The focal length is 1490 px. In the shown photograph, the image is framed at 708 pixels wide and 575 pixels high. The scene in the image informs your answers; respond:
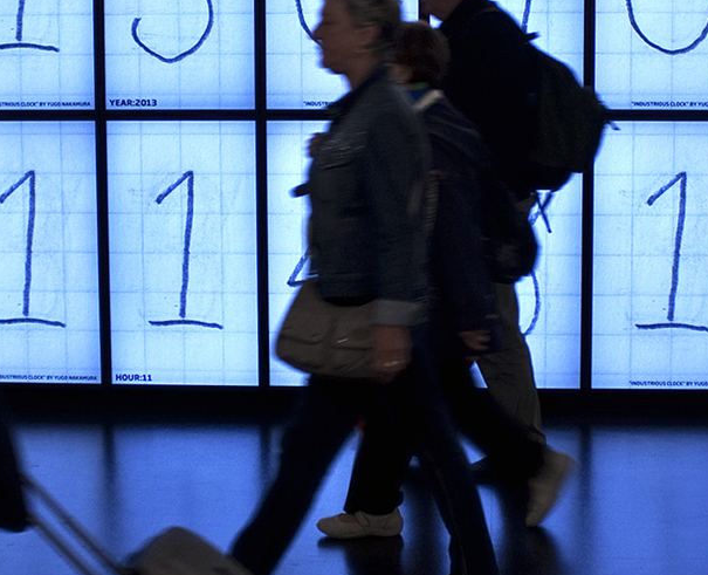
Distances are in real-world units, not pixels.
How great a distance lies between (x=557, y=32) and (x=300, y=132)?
3.71 feet

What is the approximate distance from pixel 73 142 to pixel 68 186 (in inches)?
7.4

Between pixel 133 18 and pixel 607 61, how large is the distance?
196 centimetres

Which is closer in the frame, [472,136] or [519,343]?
[472,136]

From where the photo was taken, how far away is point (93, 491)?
5023 mm

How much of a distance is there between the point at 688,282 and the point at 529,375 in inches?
58.7

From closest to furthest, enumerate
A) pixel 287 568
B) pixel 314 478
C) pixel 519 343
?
1. pixel 314 478
2. pixel 287 568
3. pixel 519 343

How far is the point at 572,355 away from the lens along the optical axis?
6.36 m

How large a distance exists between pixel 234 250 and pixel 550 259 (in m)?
1.32

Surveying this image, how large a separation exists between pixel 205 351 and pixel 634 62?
7.03 feet

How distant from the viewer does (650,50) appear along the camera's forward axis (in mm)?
6263

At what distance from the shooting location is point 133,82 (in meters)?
6.19

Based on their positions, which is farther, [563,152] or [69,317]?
[69,317]

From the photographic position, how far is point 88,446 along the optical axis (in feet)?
18.6

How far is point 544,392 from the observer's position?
20.8ft

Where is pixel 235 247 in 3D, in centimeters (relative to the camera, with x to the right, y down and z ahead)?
(-50, -17, 623)

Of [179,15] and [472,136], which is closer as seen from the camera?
[472,136]

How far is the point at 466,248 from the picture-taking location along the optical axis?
3877 mm

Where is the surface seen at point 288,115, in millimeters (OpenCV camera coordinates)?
(-273, -715, 6205)

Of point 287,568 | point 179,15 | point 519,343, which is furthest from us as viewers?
point 179,15

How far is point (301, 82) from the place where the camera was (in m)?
6.21

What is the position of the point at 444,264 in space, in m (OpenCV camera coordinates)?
(0.23, -0.06, 3.87)

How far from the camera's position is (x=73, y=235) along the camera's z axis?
6.24 metres
